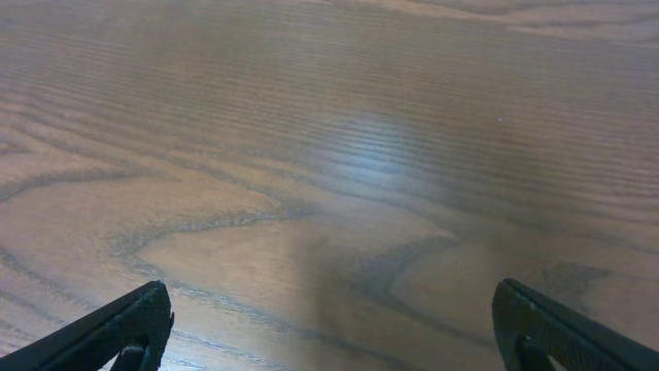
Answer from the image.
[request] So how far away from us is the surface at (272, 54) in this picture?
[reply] I'd estimate 24.9 cm.
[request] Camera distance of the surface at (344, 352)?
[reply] Its depth is about 16.2 cm.
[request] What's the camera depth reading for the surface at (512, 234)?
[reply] Roughly 18.6 cm.
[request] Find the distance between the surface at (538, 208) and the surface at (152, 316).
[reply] About 20.0 cm, straight-line.
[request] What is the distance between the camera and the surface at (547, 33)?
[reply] 25.6 cm, roughly.
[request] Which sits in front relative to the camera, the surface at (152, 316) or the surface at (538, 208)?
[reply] Closer: the surface at (152, 316)
